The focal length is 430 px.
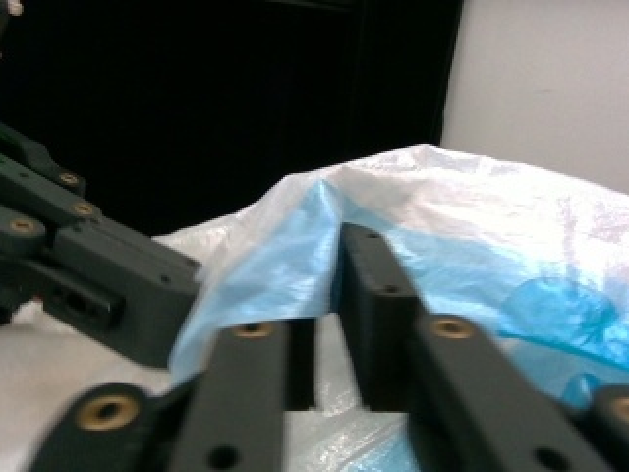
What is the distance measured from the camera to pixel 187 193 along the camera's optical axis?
1376 mm

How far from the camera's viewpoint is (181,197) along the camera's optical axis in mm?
1365

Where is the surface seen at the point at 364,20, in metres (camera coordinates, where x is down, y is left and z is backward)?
(-0.721, -0.165, -1.437)

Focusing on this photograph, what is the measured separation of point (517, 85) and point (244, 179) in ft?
3.63

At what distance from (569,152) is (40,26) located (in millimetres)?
1703

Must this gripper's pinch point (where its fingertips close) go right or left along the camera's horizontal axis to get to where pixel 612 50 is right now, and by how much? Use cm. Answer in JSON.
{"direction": "right", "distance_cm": 97.9}

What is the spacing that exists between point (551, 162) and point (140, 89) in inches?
57.84

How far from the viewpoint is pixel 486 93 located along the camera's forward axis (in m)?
1.76

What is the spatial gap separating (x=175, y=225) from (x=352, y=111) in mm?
747

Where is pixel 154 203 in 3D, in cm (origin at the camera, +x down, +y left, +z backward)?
(-10.1, 50.2, -130.4)

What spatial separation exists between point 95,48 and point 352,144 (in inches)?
36.52

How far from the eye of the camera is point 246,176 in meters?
1.51

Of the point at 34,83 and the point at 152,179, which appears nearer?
the point at 34,83

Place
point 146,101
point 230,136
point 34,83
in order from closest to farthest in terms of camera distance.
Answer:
point 34,83
point 146,101
point 230,136

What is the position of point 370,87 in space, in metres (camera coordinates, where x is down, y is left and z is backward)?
(-0.539, -0.200, -1.565)

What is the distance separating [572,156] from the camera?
161.4 centimetres

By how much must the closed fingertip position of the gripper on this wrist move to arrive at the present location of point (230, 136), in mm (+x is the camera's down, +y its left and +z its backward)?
(-335, 280, -1286)

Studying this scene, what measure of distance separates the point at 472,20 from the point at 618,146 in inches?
28.16

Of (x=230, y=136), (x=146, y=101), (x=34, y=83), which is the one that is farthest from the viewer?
(x=230, y=136)

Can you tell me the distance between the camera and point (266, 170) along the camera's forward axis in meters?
1.56

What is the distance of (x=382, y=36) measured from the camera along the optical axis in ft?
4.89

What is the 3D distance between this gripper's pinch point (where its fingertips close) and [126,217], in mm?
1286

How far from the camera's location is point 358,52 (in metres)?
1.47

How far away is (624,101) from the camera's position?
4.852 feet

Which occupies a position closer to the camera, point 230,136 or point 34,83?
point 34,83
